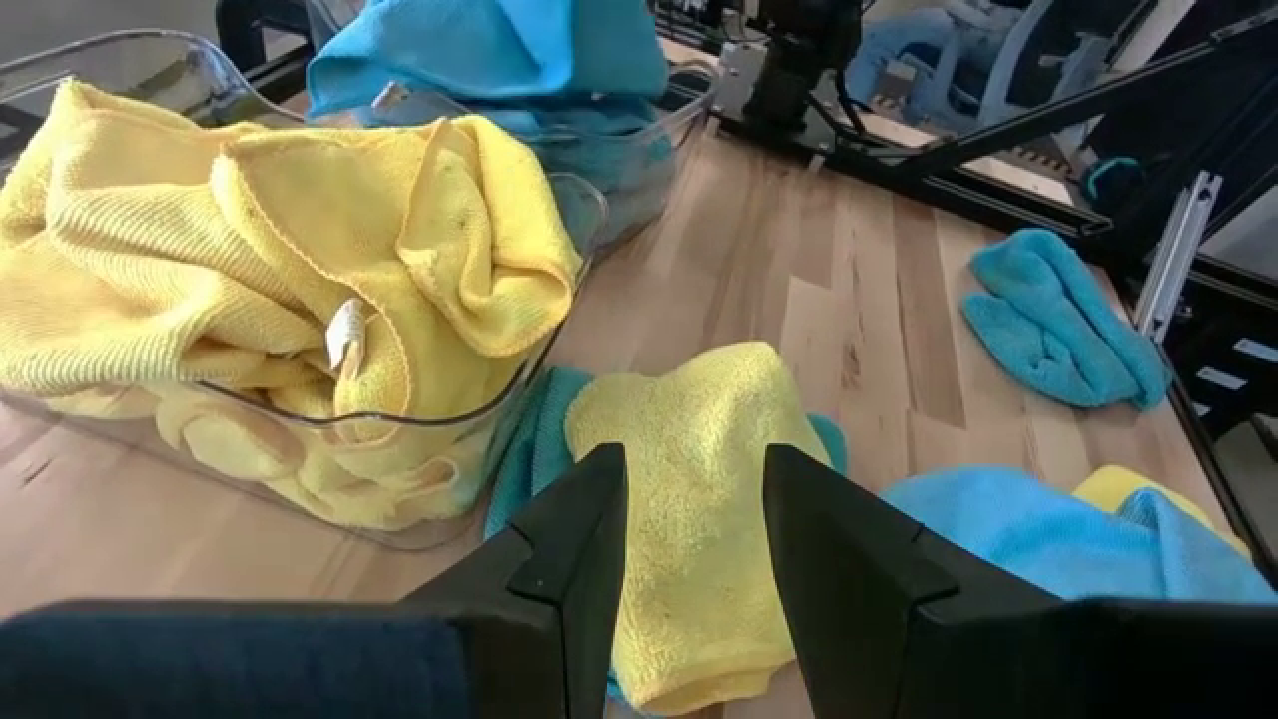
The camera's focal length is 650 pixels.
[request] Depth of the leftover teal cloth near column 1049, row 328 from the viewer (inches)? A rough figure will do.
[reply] Roughly 19 inches from the viewpoint.
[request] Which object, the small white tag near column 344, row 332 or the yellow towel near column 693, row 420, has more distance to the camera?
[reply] The yellow towel is the more distant one.
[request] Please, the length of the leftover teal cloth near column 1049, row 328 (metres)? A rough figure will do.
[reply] Estimated 0.16 metres.
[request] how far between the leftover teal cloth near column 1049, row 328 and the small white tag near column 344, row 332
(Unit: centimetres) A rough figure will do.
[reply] ~49 centimetres
